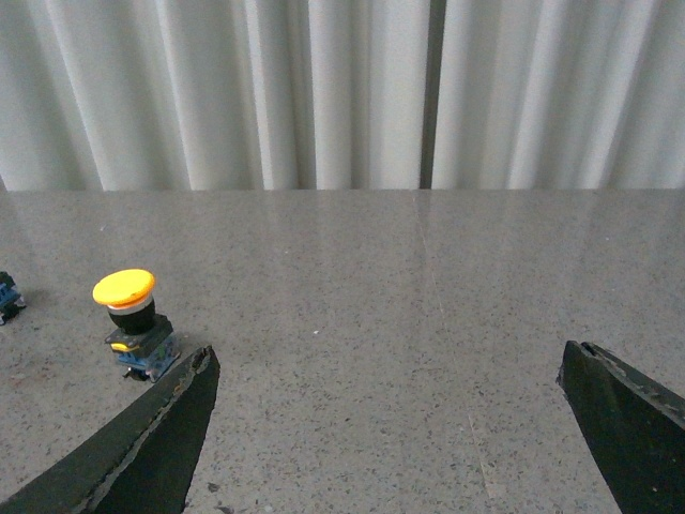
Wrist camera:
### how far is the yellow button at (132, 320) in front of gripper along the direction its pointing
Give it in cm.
15.4 centimetres

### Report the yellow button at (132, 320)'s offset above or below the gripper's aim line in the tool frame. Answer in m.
down 0.110 metres

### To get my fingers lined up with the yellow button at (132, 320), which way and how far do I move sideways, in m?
left 0.153 metres

